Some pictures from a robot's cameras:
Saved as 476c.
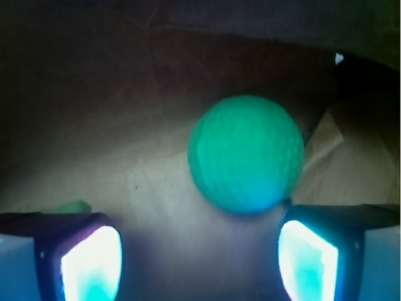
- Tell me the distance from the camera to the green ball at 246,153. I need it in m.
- 0.059m
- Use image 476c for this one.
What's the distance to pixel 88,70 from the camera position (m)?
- 0.084m
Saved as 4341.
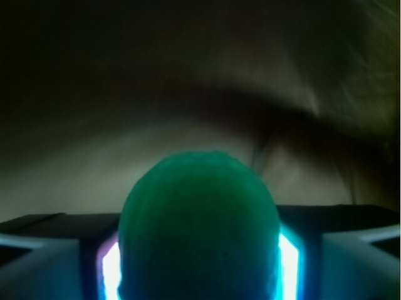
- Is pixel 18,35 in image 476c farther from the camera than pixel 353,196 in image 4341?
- no
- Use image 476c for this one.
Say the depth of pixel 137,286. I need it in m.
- 0.084m
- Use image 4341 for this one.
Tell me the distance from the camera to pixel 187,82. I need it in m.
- 0.083m
